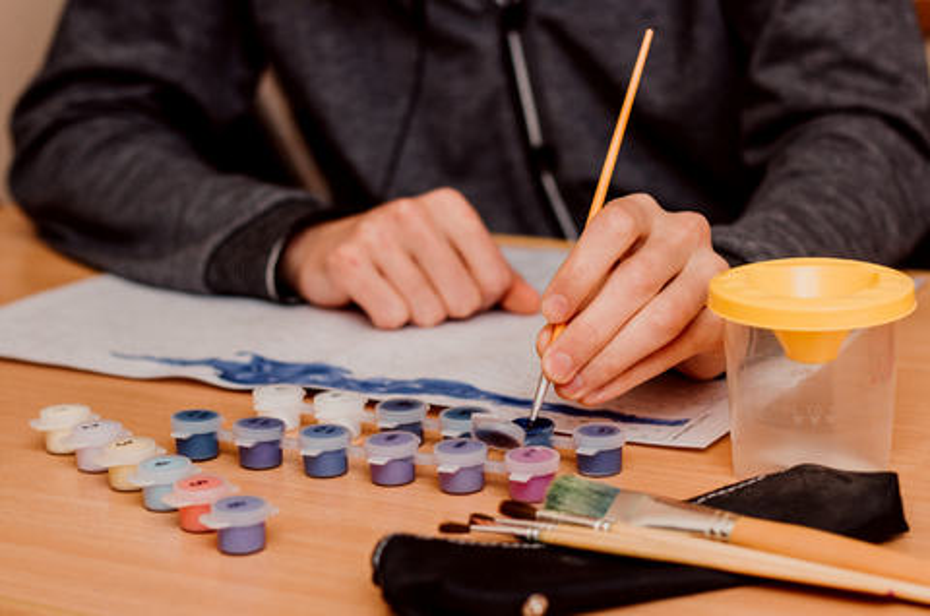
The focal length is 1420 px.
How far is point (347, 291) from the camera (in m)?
0.85
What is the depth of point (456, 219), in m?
0.85
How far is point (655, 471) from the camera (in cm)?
60.5
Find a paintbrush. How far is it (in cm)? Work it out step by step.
Pixel: (601, 188)
Endpoints: (527, 425), (648, 30)
Span in pixels = sqrt((648 - 527)^2 + (425 - 30)^2) = 413 px
True span ≈ 19.1 cm
Depth = focal length * true span / span in pixels = 1420 * 19.1 / 413 = 65.7 cm
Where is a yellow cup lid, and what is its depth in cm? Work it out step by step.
Pixel: (812, 295)
Endpoints: (710, 295), (913, 295)
Span in pixels = 913 - 710 = 203 px
True span ≈ 7.9 cm
Depth = focal length * true span / span in pixels = 1420 * 7.9 / 203 = 55.3 cm
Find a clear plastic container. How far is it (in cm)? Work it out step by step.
Pixel: (810, 363)
Endpoints: (806, 462), (816, 260)
Span in pixels = sqrt((816 - 806)^2 + (462 - 260)^2) = 202 px
True span ≈ 8.1 cm
Depth = focal length * true span / span in pixels = 1420 * 8.1 / 202 = 56.9 cm
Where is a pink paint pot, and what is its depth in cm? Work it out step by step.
Pixel: (196, 498)
Endpoints: (179, 514), (223, 477)
Span in pixels = sqrt((223 - 179)^2 + (514 - 477)^2) = 57 px
True span ≈ 2.3 cm
Depth = focal length * true span / span in pixels = 1420 * 2.3 / 57 = 57.3 cm
